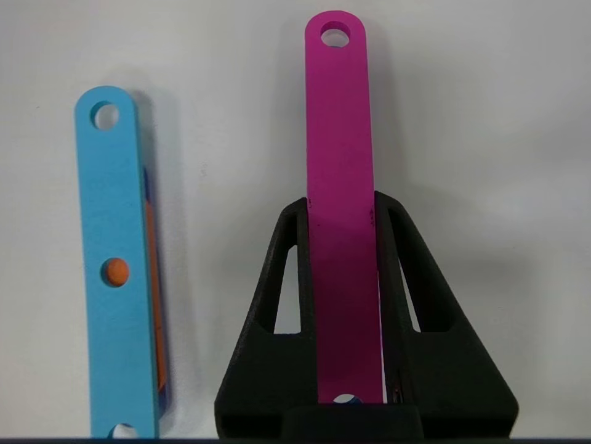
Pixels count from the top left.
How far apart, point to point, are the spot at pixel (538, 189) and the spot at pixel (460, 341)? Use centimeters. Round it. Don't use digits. Seven centimetres.
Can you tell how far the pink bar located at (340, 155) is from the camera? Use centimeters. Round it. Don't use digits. Twelve centimetres.
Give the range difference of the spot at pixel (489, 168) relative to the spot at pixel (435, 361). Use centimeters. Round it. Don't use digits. Five centimetres.
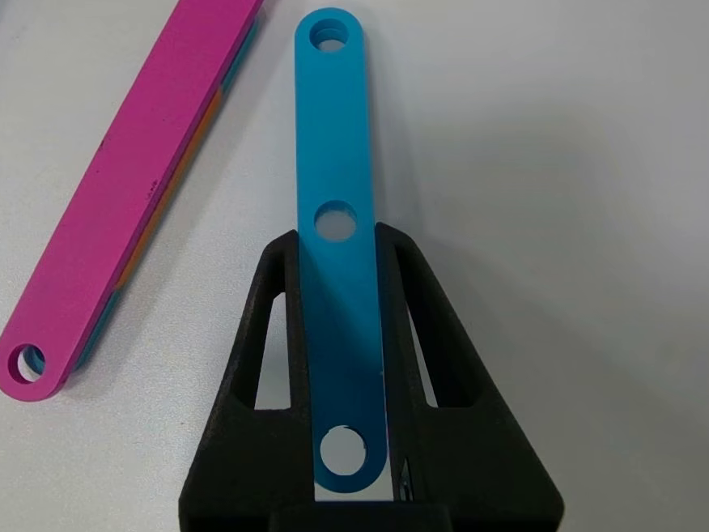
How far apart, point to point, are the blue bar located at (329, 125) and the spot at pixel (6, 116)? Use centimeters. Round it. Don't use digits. Nine centimetres.
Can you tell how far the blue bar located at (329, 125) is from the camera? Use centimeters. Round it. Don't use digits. Thirteen centimetres.
